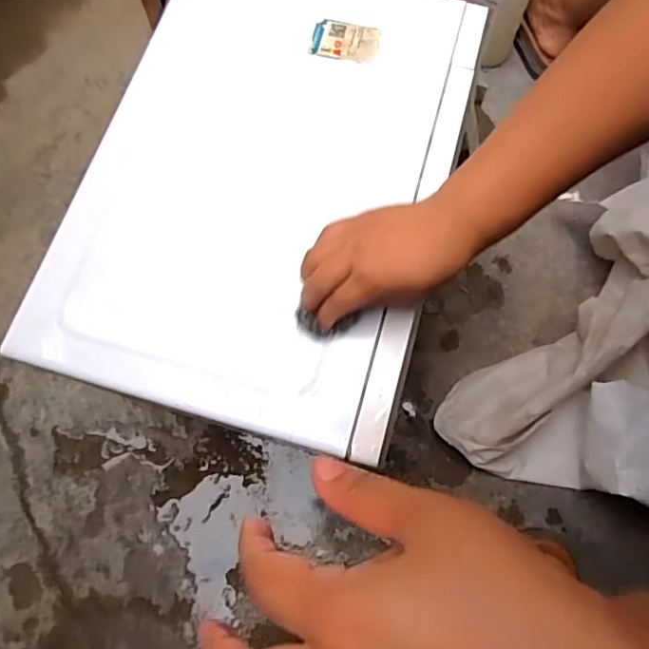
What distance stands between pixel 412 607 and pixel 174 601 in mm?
561

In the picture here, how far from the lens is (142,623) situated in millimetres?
648

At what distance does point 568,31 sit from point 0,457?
0.925 meters

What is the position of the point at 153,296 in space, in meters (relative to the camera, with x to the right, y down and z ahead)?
(-0.141, -0.024, 0.456)

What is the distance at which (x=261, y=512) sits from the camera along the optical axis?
688mm

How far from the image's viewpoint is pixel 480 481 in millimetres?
665

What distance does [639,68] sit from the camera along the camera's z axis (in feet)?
0.920

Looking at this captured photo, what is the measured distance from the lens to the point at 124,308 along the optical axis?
1.472 feet

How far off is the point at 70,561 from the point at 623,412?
0.633m

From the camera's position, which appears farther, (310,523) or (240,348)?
(310,523)

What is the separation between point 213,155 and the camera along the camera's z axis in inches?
19.40

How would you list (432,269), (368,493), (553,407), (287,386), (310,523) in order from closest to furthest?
(368,493)
(432,269)
(287,386)
(553,407)
(310,523)

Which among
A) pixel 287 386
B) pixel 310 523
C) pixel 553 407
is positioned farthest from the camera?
pixel 310 523

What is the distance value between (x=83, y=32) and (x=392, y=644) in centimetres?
96.3

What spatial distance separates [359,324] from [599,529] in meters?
0.440

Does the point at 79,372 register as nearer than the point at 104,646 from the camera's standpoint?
Yes

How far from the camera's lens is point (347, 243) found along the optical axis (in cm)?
37.8

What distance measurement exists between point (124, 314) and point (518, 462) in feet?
1.519

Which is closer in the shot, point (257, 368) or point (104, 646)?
point (257, 368)

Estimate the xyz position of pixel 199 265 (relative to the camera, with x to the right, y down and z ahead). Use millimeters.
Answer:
(-107, -51, 468)

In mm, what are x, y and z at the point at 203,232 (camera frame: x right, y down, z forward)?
(-104, -81, 472)

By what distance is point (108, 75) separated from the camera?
2.782 feet

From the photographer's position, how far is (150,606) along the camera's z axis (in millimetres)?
652
